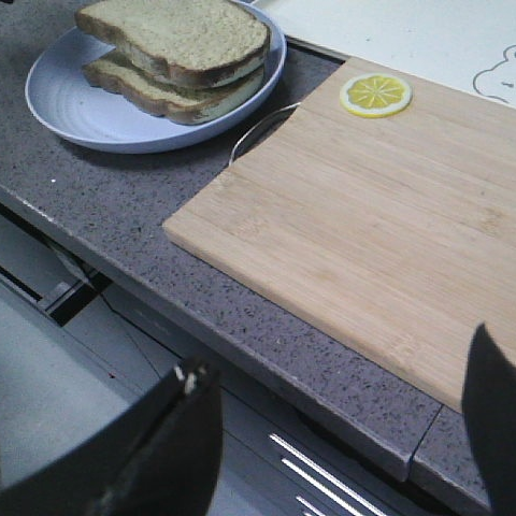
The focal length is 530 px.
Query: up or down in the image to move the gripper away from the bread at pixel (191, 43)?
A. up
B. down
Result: B. down
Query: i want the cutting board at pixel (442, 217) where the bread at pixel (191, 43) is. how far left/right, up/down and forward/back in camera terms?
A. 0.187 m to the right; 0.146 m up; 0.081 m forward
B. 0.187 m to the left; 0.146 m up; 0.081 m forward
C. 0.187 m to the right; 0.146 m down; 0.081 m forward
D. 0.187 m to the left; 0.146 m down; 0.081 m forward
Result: B. 0.187 m to the left; 0.146 m up; 0.081 m forward
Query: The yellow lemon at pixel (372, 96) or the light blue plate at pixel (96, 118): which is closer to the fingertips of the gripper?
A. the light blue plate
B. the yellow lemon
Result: B. the yellow lemon
